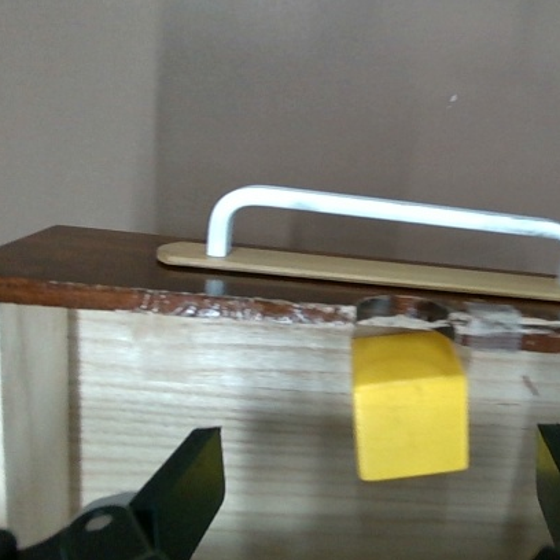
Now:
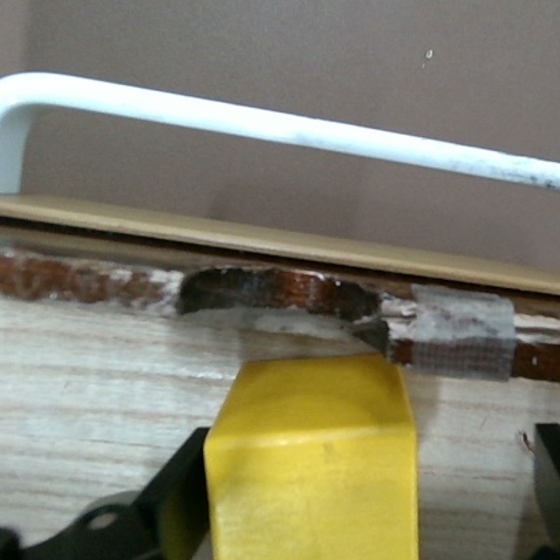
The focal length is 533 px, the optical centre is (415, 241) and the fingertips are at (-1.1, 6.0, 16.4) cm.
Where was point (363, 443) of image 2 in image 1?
[436, 386]
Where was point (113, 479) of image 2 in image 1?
[272, 410]
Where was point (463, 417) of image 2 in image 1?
[487, 367]
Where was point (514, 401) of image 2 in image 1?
[518, 357]
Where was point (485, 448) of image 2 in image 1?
[501, 385]
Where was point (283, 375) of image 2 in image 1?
[382, 346]
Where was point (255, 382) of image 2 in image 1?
[366, 351]
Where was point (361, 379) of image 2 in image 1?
[428, 348]
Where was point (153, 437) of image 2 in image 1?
[296, 385]
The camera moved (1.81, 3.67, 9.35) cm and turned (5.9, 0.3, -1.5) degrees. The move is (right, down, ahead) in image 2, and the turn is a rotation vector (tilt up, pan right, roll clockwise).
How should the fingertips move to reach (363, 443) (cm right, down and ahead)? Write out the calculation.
Same point in image 1: (436, 386)
Lens distortion: small
Without the rotation = (436, 386) rotated by (-5.9, -0.3, 1.5) degrees = (429, 447)
Parallax in x = 429 - 363 = 66 px
Pixels from centre = 429 - 415 = 14 px
Depth = (focal length * move right - pixels from centre * move ahead) / parallax = (533 * 1.81 - 14 * 9.35) / 66 = (964.73 - 130.9) / 66 = 833.83 / 66 = 12.6 cm
Right of the camera = (x - centre x) * depth / focal length = (363 - 415) * 12.6 / 533 = -1.2 cm
Down from the camera = (y - centre y) * depth / focal length = (443 - 241) * 12.6 / 533 = 4.8 cm
From the fingertips = (right, down, depth) - fingertips = (-1.2, 4.8, 12.6) - (-1.1, 6.0, 16.4) = (-0.1, -1.2, -3.8) cm
Would closing now pinch that exact spot? maybe
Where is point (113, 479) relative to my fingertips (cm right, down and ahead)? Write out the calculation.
Same point in image 1: (272, 410)
Lens distortion: small
Without the rotation = (272, 410) rotated by (-5.9, -0.3, 1.5) degrees = (258, 469)
Parallax in x = 258 - 113 = 145 px
Pixels from centre = 258 - 415 = -157 px
Depth = (focal length * move right - pixels from centre * move ahead) / parallax = (533 * 1.81 - (-157) * 9.35) / 145 = (964.73 - (-1467.95)) / 145 = 2432.68 / 145 = 16.8 cm
Right of the camera ~ -9.7 cm
Down from the camera ~ 7.6 cm
From the fingertips = (right, down, depth) - fingertips = (-9.7, 7.6, 16.8) - (-1.1, 6.0, 16.4) = (-8.6, 1.6, 0.4) cm
Would closing now pinch that exact spot? no
